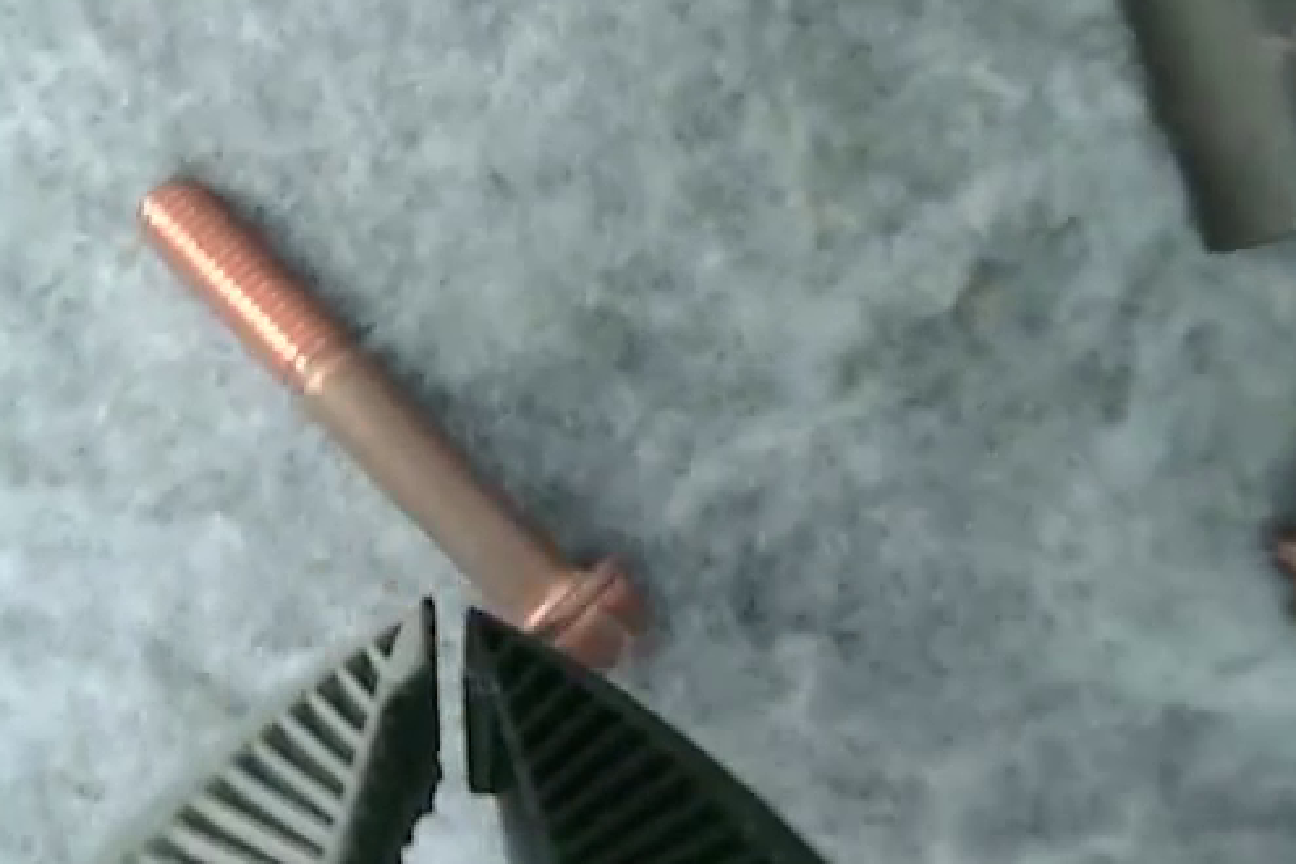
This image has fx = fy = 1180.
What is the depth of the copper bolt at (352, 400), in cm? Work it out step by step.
True size ≈ 8.7 cm
Edges: (142, 204), (625, 653)
Size in pixels = √((625 − 142)² + (653 − 204)²) = 659 px
Distance from the camera = focal length × true size / size in pixels = 1180 × 8.7 / 659 = 15.6 cm
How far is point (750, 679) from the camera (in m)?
0.152
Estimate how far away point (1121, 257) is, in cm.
13.7
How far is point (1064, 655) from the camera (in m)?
0.142
